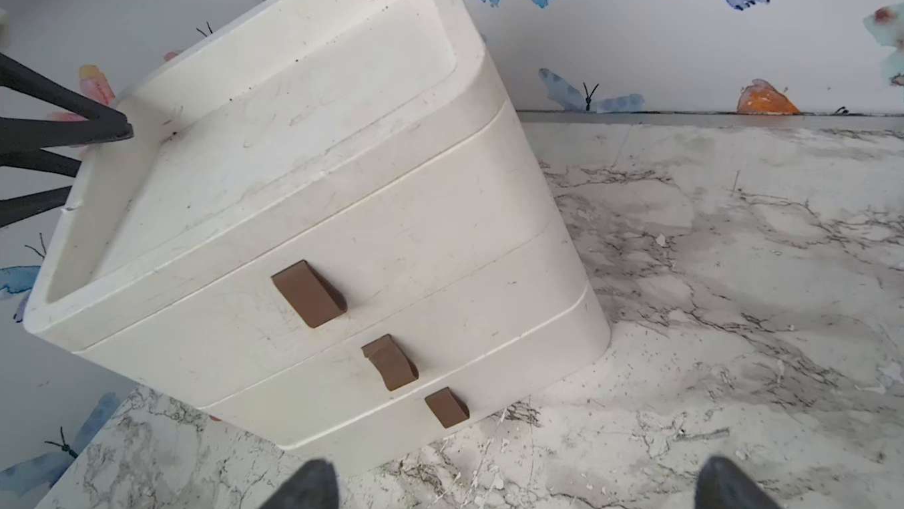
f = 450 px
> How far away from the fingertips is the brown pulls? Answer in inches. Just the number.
6.7
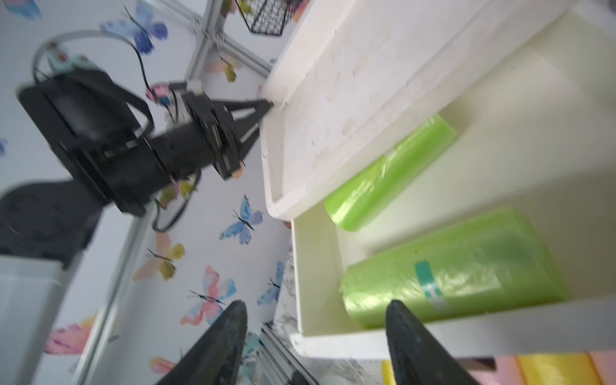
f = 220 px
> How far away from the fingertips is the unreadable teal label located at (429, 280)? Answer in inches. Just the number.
3.3
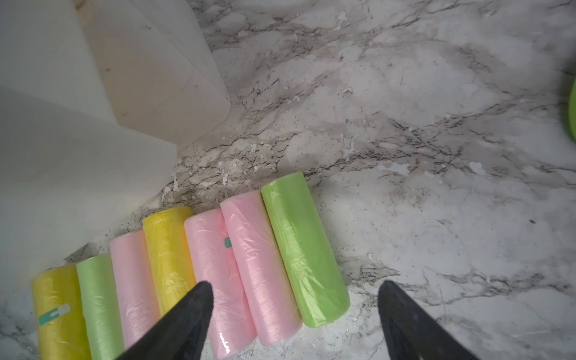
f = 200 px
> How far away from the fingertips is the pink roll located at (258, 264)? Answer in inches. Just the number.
4.1
